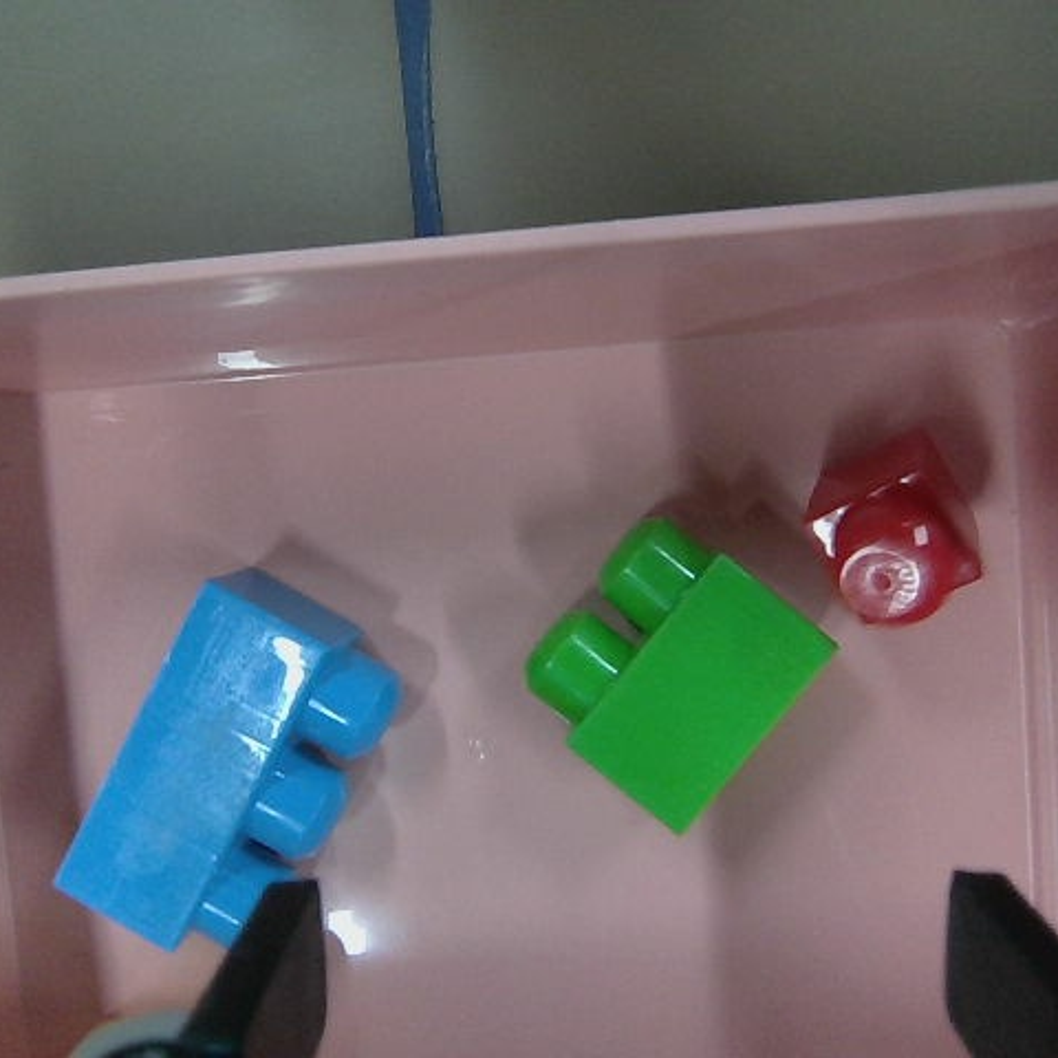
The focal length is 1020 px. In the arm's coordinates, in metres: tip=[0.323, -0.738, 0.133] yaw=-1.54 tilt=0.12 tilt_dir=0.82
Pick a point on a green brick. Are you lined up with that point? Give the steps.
Green brick: at (673, 710)
Going straight down, the gripper lands at: (635, 757)
Error right in the image ≈ 0.009 m
Error up in the image ≈ 0.013 m
Image right, in the arm's axes = (cos(yaw), sin(yaw)) = (cos(-1.54), sin(-1.54)) = (0.031, -1.000)
Image up, in the arm's axes = (-sin(yaw), cos(yaw)) = (1.000, 0.031)
Move = error right · image right + error up · image up = 0.009 · (0.031, -1.000) + 0.013 · (1.000, 0.031) = (0.013, -0.009) m
New position = tip + move = (0.323, -0.738) + (0.013, -0.009) = (0.336, -0.747) m
Distance to move = √(0.013² + (-0.009)²) = 0.016 m
Lined up (within 0.02 m)? 0.016 < 0.02, so yes
